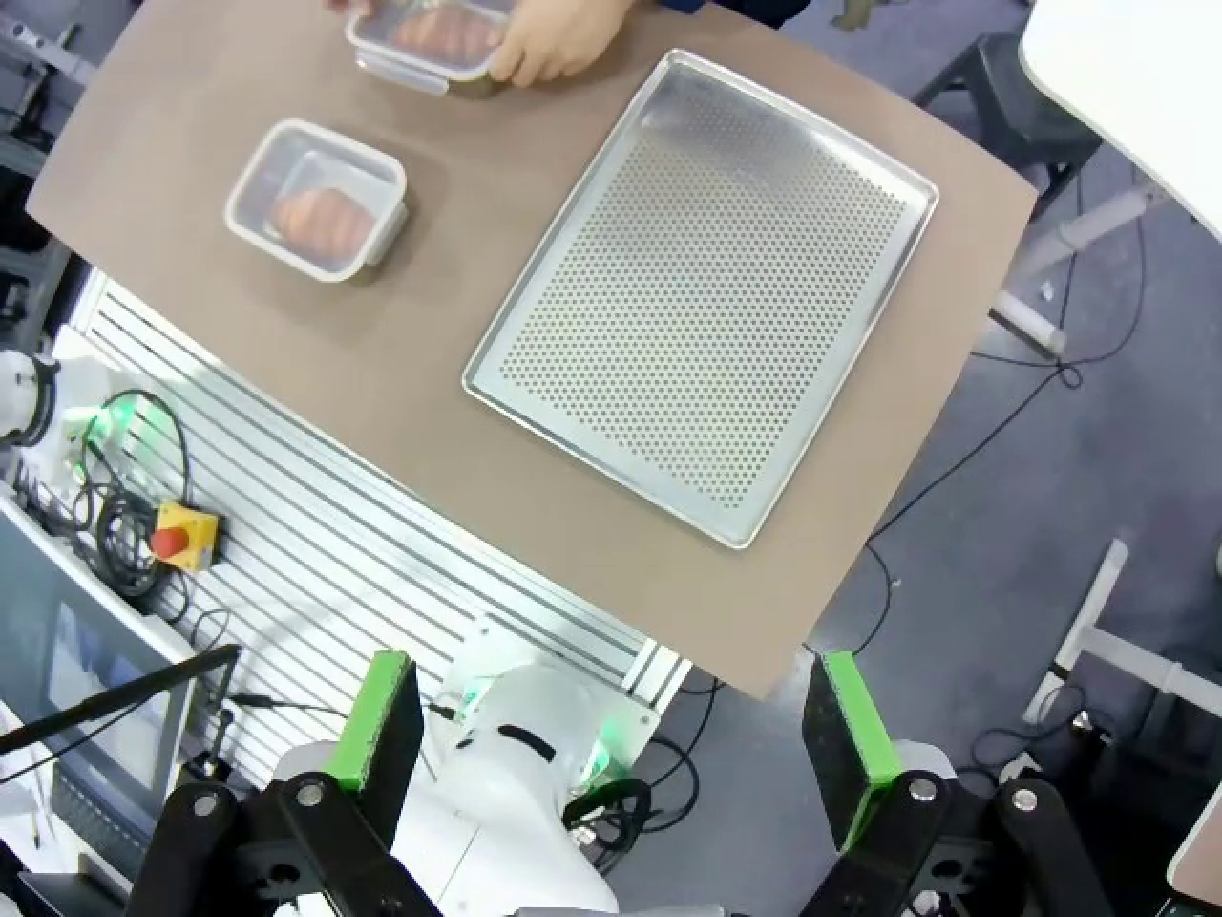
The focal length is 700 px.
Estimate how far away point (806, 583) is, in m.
0.621
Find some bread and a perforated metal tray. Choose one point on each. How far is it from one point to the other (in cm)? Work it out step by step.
Bread: pixel (325, 224), depth: about 61.3 cm
Perforated metal tray: pixel (680, 329), depth: about 62.6 cm
Difference in the image plane: about 36.1 cm
Depth difference = 62.6 - 61.3 = 1.3 cm
Straight-line distance = sqrt(difference in the image plane^2 + depth difference^2) = sqrt(36.1^2 + 1.3^2) = 36.1 cm
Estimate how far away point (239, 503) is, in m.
0.814
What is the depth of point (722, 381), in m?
0.623
